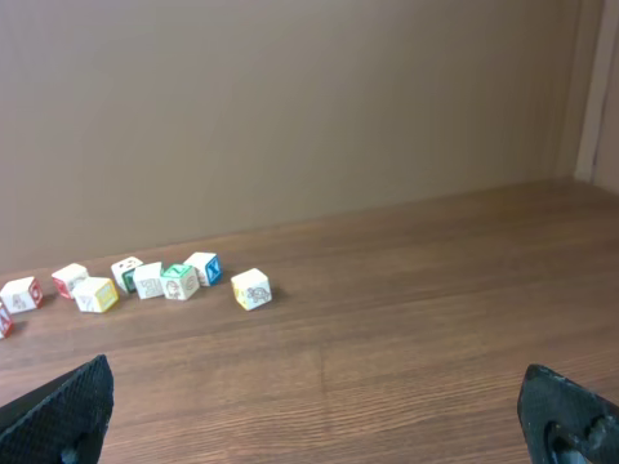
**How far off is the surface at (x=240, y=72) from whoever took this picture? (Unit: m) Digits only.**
0.543

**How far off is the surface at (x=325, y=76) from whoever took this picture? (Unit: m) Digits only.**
0.560

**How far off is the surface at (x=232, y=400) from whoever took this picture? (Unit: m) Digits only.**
0.338

